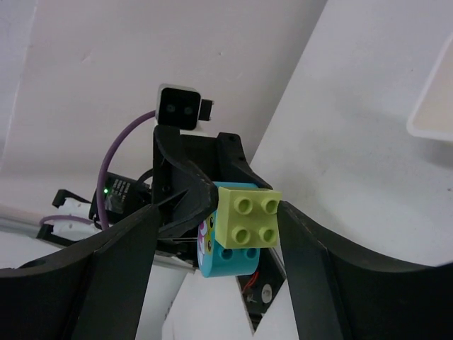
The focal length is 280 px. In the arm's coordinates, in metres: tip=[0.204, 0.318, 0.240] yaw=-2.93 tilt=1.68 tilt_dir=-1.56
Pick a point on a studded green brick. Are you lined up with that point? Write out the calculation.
Studded green brick: pixel (245, 219)
Going straight down, the gripper lands at: (229, 212)
Gap right in the image ~ 0.001 m
Gap up in the image ~ -0.003 m
Image right, in the arm's axes = (cos(yaw), sin(yaw)) = (cos(-2.93), sin(-2.93)) = (-0.978, -0.210)
Image up, in the arm's axes = (-sin(yaw), cos(yaw)) = (0.210, -0.978)
Move = gap right * image right + gap up * image up = 0.001 * (-0.978, -0.210) + (-0.003) * (0.210, -0.978) = (-0.002, 0.003) m
New position = tip + move = (0.204, 0.318) + (-0.002, 0.003) = (0.202, 0.321) m
Distance to move = sqrt((-0.002)**2 + 0.003**2) = 0.004 m
Lined up (within 0.02 m)? 0.004 < 0.02, so yes
